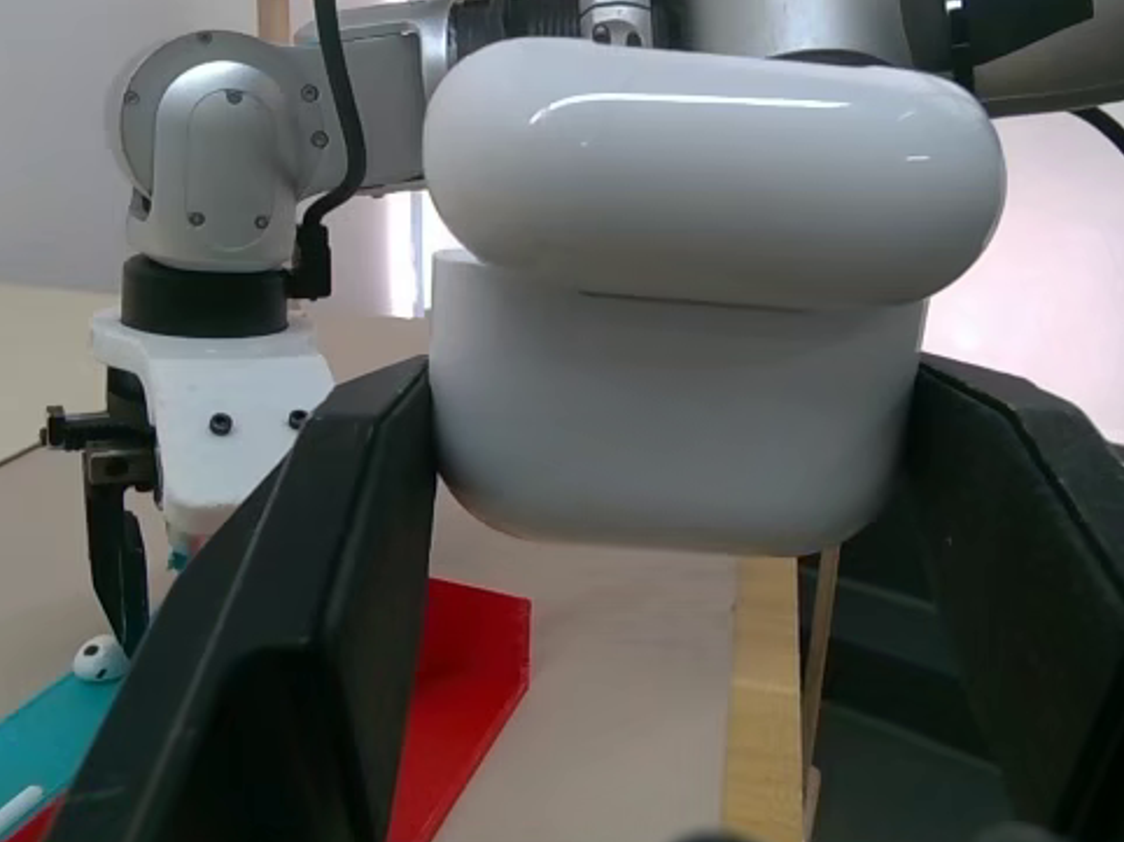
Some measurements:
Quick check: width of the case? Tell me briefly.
Side to side, the width of the case is about 4.7cm.
